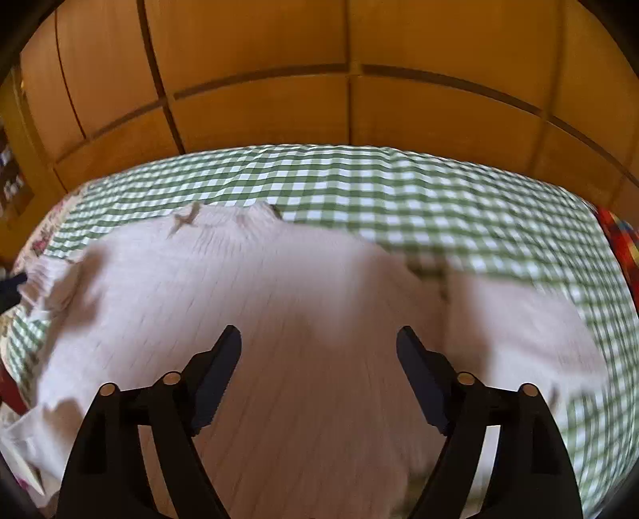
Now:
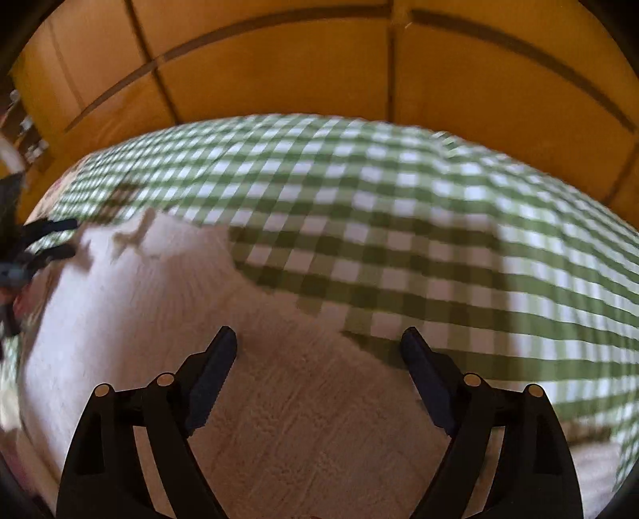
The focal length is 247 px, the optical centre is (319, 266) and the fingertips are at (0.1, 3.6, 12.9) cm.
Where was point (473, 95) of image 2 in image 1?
[406, 117]
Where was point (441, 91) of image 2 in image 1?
[384, 118]
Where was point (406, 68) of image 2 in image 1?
[359, 106]
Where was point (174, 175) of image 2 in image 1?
[204, 184]
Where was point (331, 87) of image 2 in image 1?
[308, 123]
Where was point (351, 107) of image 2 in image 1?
[323, 136]
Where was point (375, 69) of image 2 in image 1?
[338, 108]
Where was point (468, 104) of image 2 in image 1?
[403, 124]
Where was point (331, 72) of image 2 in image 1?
[308, 112]
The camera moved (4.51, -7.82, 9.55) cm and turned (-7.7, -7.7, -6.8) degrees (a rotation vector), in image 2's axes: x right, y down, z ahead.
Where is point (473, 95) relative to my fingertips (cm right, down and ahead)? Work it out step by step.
In image 1: (406, 117)
Lens distortion: too large to triangulate
Depth by eye ≈ 17.1 cm
Right of the camera ≈ 15.9 cm
Down from the camera ≈ -17.7 cm
Offset = (right, down, depth) - fingertips = (15.9, -17.7, 17.1) - (0.1, 3.6, 12.9) = (15.8, -21.3, 4.2) cm
Between the fingers? no
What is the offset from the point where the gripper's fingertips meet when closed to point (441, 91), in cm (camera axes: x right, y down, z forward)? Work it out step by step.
In image 1: (384, 118)
Lens distortion: too large to triangulate
Depth by eye ≈ 18.4 cm
Right of the camera ≈ 12.6 cm
Down from the camera ≈ -18.1 cm
Offset = (right, down, depth) - fingertips = (12.6, -18.1, 18.4) - (0.1, 3.6, 12.9) = (12.5, -21.7, 5.5) cm
Between the fingers? no
